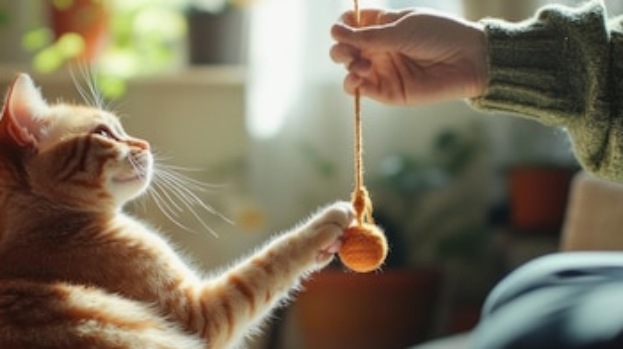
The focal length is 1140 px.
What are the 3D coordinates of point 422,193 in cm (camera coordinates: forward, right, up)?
(295, 29, -5)

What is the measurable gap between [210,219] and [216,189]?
0.09 metres

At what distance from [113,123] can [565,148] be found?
1822 mm

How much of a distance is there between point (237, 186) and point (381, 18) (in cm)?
185

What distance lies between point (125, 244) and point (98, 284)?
72 mm

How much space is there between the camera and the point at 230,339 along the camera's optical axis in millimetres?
1339

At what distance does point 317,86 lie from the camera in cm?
312

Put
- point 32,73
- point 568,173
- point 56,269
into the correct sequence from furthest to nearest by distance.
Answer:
point 32,73 > point 568,173 > point 56,269

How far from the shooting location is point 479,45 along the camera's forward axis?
129 centimetres

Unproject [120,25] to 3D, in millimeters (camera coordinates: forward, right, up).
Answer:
(3107, -523, 406)

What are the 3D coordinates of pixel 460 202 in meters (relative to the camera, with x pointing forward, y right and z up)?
(3.06, 0.40, -0.07)

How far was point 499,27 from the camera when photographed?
1287mm

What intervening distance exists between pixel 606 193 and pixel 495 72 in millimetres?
832

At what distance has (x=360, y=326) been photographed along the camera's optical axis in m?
2.83

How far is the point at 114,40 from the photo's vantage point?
314cm

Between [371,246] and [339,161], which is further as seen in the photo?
[339,161]

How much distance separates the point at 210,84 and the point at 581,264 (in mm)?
2448

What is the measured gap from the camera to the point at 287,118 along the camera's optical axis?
3.11 m

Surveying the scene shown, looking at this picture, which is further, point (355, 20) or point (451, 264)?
point (451, 264)

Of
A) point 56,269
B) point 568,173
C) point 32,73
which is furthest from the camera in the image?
point 32,73

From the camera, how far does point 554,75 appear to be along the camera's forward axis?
1.26 metres

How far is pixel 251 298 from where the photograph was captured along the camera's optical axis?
4.40 ft

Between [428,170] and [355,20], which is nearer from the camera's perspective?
[355,20]
